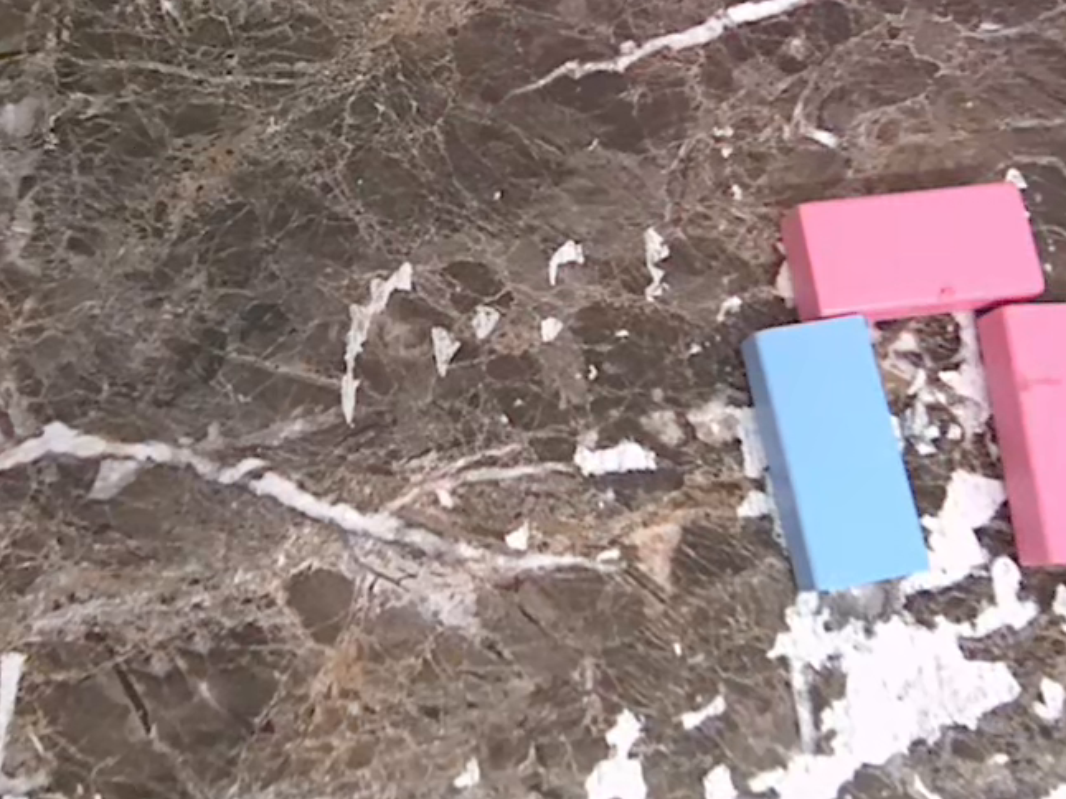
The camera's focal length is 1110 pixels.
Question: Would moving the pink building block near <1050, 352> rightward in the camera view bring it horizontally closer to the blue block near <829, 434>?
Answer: No.

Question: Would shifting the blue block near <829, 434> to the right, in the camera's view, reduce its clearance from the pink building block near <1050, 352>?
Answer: Yes.

